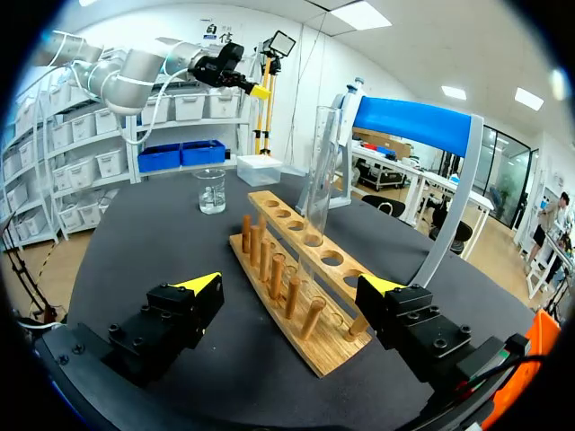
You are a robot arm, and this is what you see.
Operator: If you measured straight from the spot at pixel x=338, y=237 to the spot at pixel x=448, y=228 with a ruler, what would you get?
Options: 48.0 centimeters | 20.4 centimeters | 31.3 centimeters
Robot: 20.4 centimeters
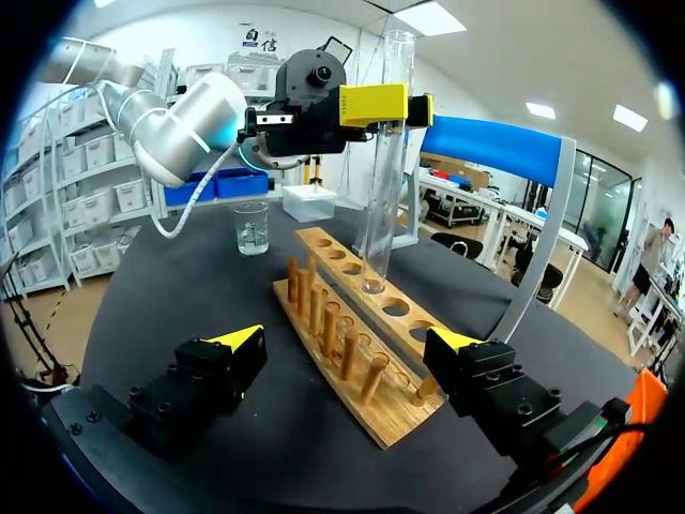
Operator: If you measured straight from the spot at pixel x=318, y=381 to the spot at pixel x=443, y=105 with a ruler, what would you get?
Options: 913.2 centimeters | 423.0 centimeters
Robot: 423.0 centimeters
